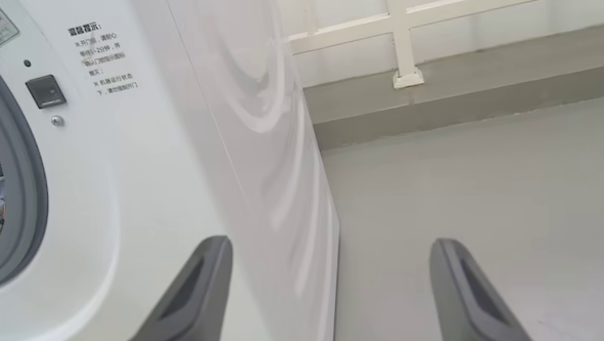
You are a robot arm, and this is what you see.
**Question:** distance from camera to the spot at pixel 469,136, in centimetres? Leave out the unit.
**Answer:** 111.9

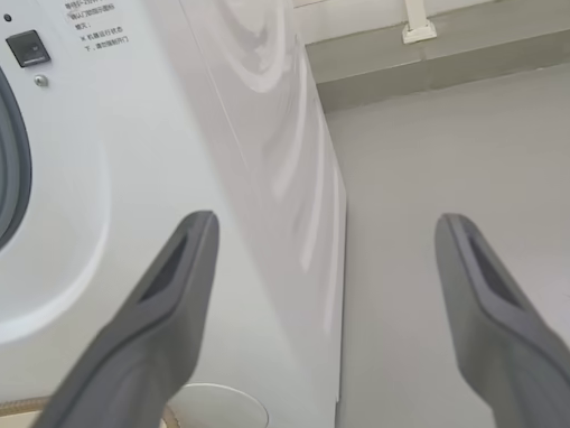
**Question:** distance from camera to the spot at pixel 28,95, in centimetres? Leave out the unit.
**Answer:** 38.7

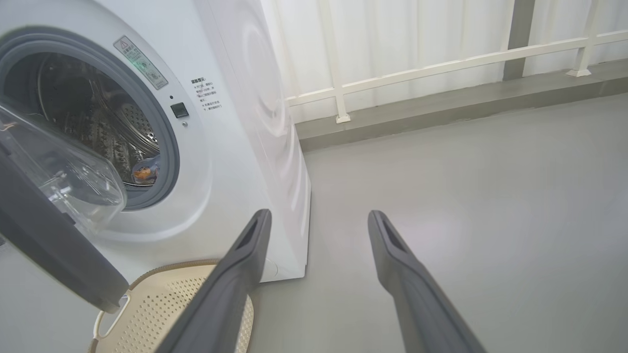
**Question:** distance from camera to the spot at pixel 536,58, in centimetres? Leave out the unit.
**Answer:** 128.7

